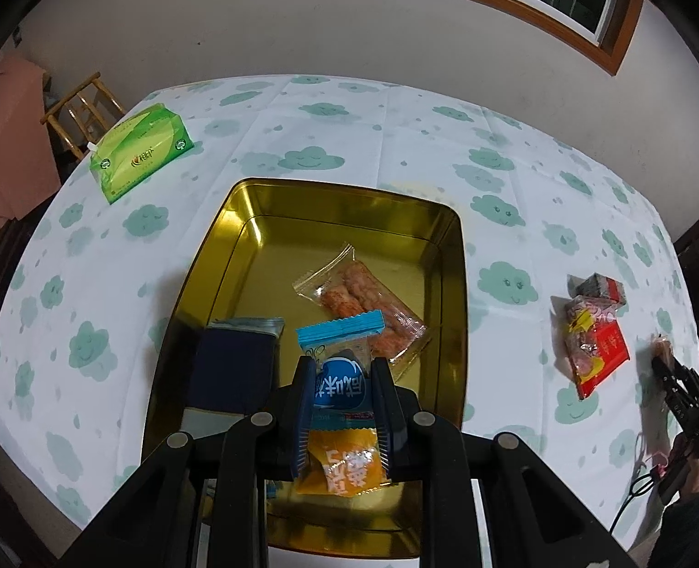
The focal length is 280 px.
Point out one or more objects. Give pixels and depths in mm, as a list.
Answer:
- gold tin (453, 276): 193 mm
- blue-wrapped snack (338, 358): 115 mm

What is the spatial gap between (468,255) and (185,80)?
1.429 meters

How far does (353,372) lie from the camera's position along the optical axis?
0.110 m

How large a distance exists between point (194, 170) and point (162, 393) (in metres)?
0.257

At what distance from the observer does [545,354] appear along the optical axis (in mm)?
202

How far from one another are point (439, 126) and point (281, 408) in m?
0.401

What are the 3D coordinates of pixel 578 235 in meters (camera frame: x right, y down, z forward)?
(0.298, -0.066, 0.274)

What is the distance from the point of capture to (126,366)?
175 mm

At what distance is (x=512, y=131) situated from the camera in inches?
14.63

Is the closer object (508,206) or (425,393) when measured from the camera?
(425,393)

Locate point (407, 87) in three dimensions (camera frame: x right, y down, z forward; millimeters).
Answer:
(104, -349, 404)

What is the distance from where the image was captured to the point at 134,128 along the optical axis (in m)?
0.230

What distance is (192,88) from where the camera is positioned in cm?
40.4

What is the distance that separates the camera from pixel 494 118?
15.22 inches

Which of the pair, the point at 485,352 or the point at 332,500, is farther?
the point at 485,352

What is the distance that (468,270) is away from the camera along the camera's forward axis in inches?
9.24

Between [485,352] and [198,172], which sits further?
[198,172]

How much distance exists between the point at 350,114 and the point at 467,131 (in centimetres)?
17.2
